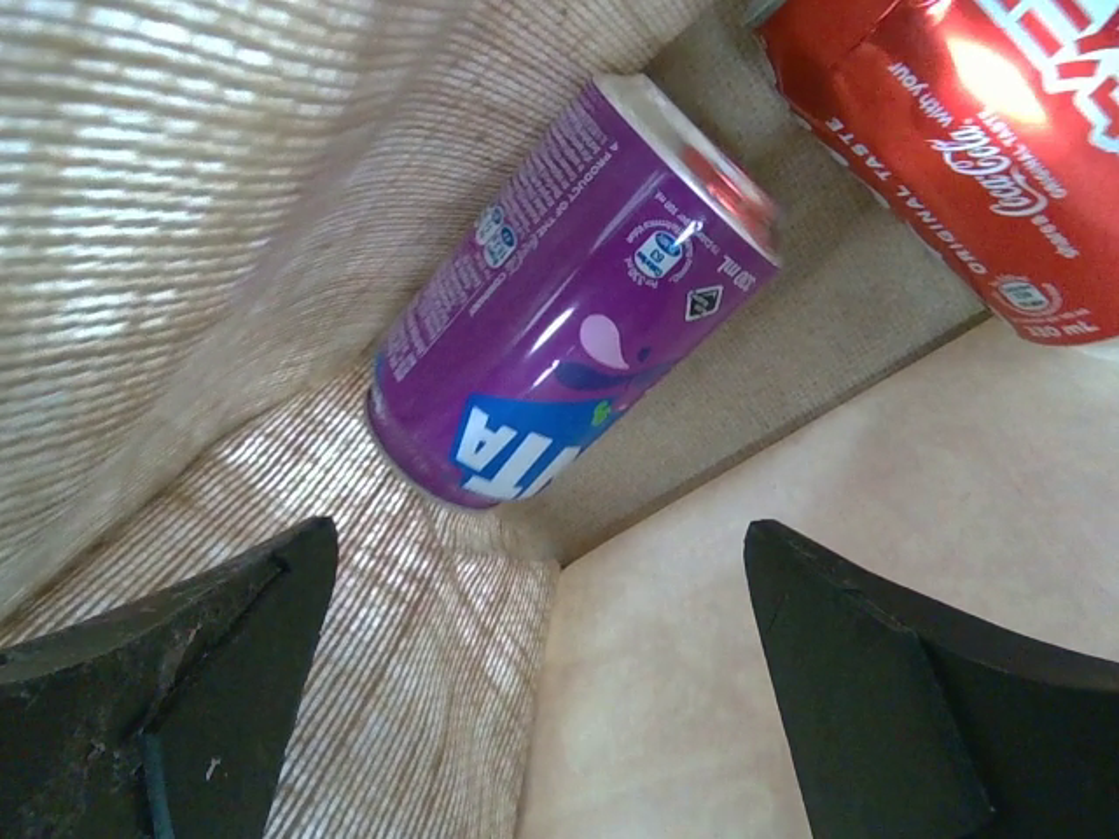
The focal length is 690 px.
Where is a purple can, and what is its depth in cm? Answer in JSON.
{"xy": [623, 243], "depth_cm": 14.4}
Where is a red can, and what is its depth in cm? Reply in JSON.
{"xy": [969, 109], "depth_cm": 12.8}
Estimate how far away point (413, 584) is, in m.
0.169
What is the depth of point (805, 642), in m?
0.115
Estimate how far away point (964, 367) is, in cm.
19.6
